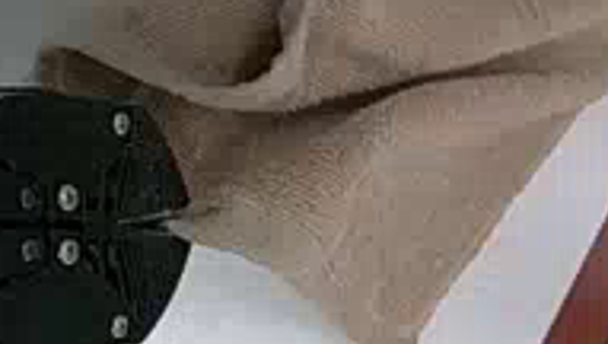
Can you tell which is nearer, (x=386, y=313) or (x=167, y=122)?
(x=167, y=122)

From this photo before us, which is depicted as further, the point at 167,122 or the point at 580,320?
the point at 580,320

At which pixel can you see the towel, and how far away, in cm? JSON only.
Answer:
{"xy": [453, 33], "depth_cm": 31.2}

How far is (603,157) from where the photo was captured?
463 mm

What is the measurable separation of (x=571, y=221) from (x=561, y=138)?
0.075 m

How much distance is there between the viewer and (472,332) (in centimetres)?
42.4

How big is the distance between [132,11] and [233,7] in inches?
1.43

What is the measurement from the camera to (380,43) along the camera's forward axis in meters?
0.293

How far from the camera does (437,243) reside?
1.206 ft

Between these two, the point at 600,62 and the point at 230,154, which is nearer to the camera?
the point at 230,154

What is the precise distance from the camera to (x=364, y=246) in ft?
1.098

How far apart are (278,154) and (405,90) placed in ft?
0.251

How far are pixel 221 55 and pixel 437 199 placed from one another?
15.1cm

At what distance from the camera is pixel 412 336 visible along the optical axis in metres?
0.377

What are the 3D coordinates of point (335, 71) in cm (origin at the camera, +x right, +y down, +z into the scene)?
(1.4, -4.0, 28.7)

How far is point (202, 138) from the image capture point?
10.30 inches

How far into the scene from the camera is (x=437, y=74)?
0.323m

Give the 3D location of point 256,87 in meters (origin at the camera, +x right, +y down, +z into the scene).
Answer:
(-0.016, -0.029, 0.254)
